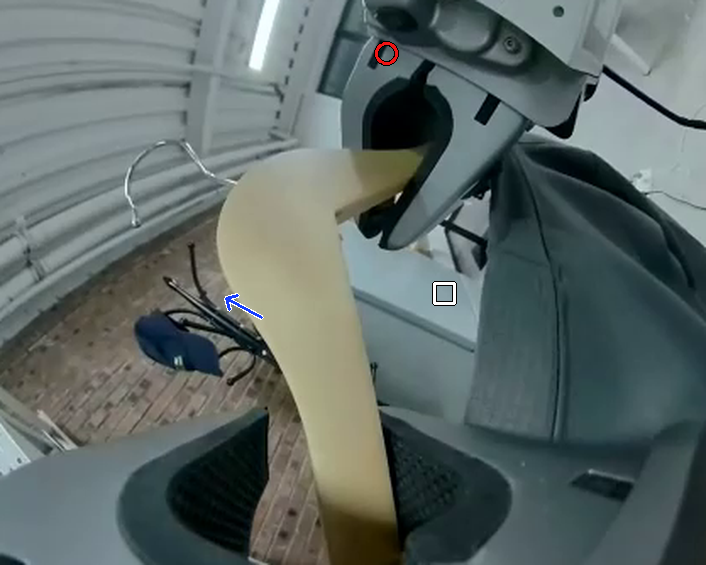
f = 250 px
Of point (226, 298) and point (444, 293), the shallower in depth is point (444, 293).
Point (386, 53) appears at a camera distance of 12.0 centimeters.
